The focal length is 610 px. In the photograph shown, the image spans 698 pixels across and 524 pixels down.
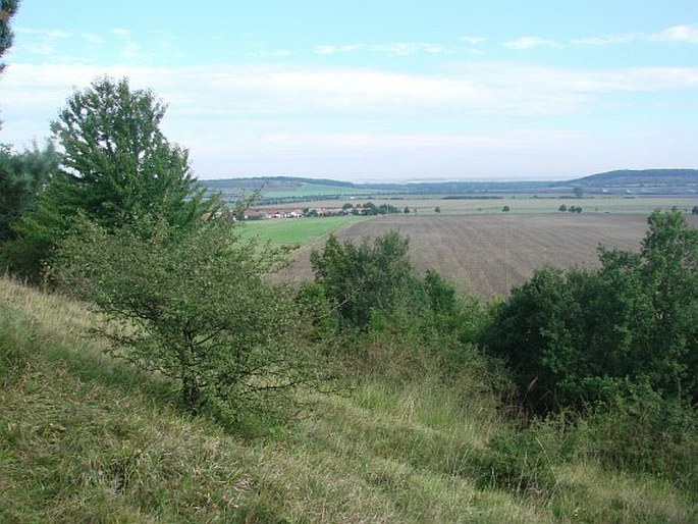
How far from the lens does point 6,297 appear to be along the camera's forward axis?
9602mm

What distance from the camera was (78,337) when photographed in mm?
7000

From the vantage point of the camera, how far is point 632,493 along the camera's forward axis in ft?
23.8

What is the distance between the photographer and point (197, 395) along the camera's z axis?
5855 mm

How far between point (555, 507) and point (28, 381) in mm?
5102

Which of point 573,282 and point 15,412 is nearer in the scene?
point 15,412

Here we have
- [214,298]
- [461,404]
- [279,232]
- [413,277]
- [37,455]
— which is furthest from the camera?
[279,232]

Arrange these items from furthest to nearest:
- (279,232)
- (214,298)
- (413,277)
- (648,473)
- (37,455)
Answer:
1. (279,232)
2. (413,277)
3. (648,473)
4. (214,298)
5. (37,455)

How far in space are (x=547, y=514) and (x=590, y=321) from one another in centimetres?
1652

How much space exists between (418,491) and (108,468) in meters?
2.64

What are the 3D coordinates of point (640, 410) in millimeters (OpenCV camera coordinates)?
(5682, 2890, 11953)

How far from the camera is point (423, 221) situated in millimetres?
78750

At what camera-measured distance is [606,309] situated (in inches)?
815

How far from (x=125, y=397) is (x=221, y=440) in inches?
37.6

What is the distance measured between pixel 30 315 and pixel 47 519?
16.5 ft

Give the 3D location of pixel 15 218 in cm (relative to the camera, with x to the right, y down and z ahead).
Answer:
(-1277, -166, 2350)

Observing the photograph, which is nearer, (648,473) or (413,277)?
(648,473)

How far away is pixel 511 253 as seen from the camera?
172 feet

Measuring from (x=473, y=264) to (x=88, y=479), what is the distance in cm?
4535

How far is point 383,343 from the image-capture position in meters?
14.4

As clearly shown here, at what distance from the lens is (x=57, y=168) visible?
75.8 ft

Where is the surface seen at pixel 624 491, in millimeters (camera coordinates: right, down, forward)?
(3280, 2739, 7309)

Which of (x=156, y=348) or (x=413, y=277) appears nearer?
(x=156, y=348)
